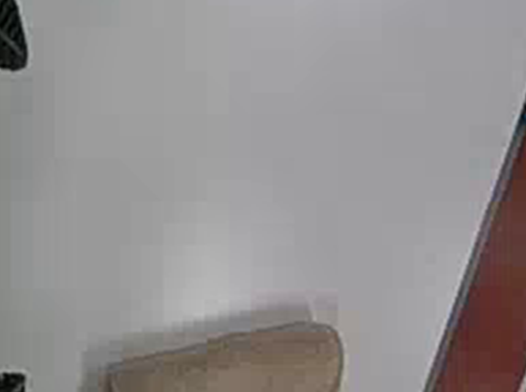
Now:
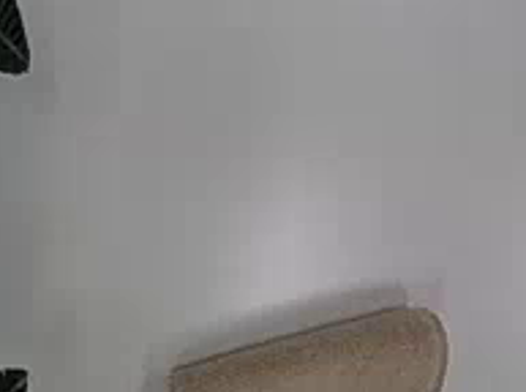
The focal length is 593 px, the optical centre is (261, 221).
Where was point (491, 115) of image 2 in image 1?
[325, 157]
